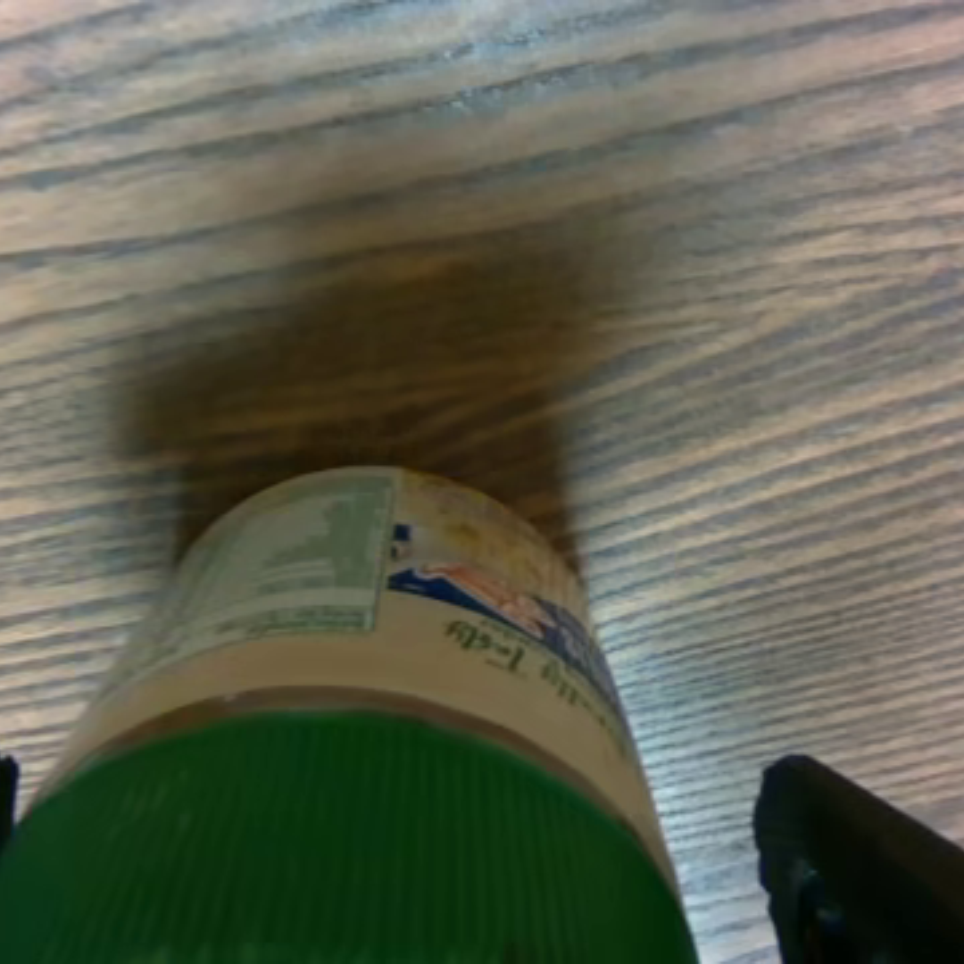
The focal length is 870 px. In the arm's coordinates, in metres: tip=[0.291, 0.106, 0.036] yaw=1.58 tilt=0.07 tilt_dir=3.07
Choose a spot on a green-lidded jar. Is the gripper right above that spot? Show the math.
Green-lidded jar: at (349, 791)
Spot straight below the gripper: (408, 607)
Gap right in the image ≈ -0.005 m
Gap up in the image ≈ 0.021 m (as if seen from straight overhead; perspective puts the point's pixel below the landing spot)
Image right, in the arm's axes = (cos(yaw), sin(yaw)) = (cos(1.58), sin(1.58)) = (-0.009, 1.000)
Image up, in the arm's axes = (-sin(yaw), cos(yaw)) = (-1.000, -0.009)
Move = gap right × image right + gap up × image up = -0.005 × (-0.009, 1.000) + 0.021 × (-1.000, -0.009) = (-0.021, -0.005) m
Target = tip + move = (0.291, 0.106) + (-0.021, -0.005) = (0.270, 0.101) m
Distance to move = √((-0.021)² + (-0.005)²) = 0.022 m
Lined up (within 0.02 m)? 0.022 ≥ 0.02, so no
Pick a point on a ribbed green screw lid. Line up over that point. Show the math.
Ribbed green screw lid: at (325, 839)
Spot straight below the gripper: (408, 607)
Gap right in the image ≈ -0.006 m
Gap up in the image ≈ 0.020 m (as if seen from straight overhead; perspective puts the point's pixel below the landing spot)
Image right, in the arm's axes = (cos(yaw), sin(yaw)) = (cos(1.58), sin(1.58)) = (-0.009, 1.000)
Image up, in the arm's axes = (-sin(yaw), cos(yaw)) = (-1.000, -0.009)
Move = gap right × image right + gap up × image up = -0.006 × (-0.009, 1.000) + 0.020 × (-1.000, -0.009) = (-0.020, -0.006) m
Target = tip + move = (0.291, 0.106) + (-0.020, -0.006) = (0.271, 0.100) m
Distance to move = √((-0.020)² + (-0.006)²) = 0.021 m
Lined up already (within 0.02 m)? 0.021 ≥ 0.02, so no
